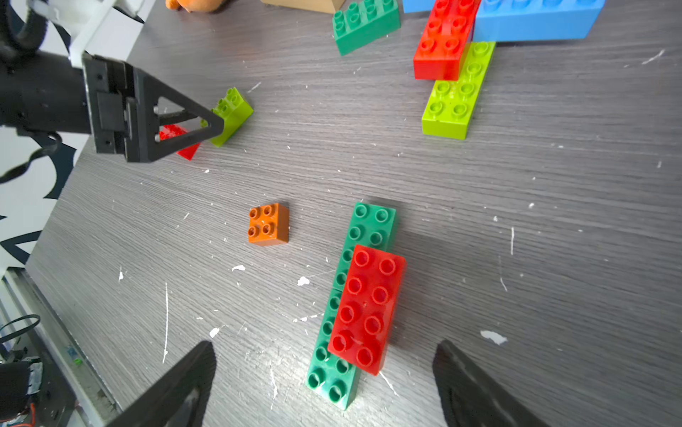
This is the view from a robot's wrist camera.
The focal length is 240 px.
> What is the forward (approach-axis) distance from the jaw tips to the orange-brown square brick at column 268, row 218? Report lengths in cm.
13 centimeters
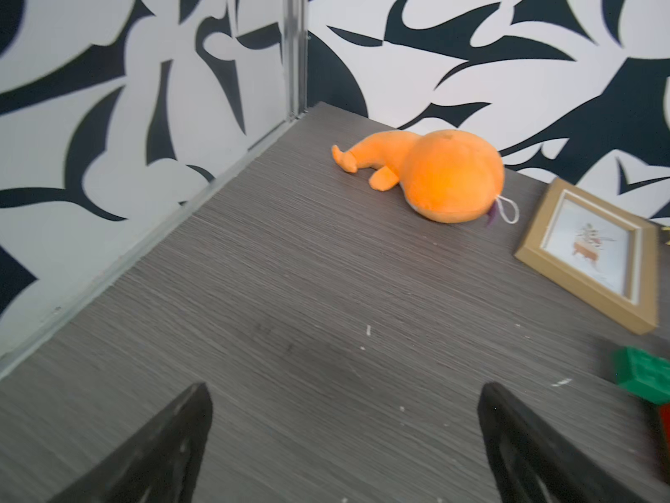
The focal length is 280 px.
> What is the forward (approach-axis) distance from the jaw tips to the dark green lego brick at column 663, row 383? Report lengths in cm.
11 centimeters
